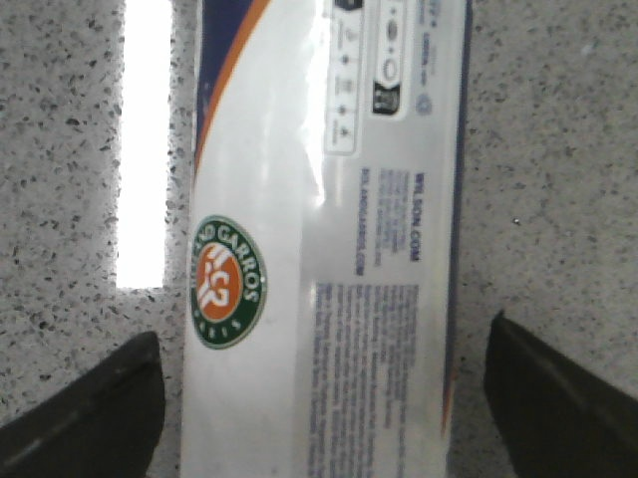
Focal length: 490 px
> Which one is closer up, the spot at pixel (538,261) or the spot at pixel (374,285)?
The spot at pixel (374,285)
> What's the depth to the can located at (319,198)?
0.101 m
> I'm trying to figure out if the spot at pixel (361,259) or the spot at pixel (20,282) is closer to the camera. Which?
The spot at pixel (361,259)
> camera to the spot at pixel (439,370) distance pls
0.112 m
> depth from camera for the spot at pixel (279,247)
0.102 m
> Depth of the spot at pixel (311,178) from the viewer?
0.100 m
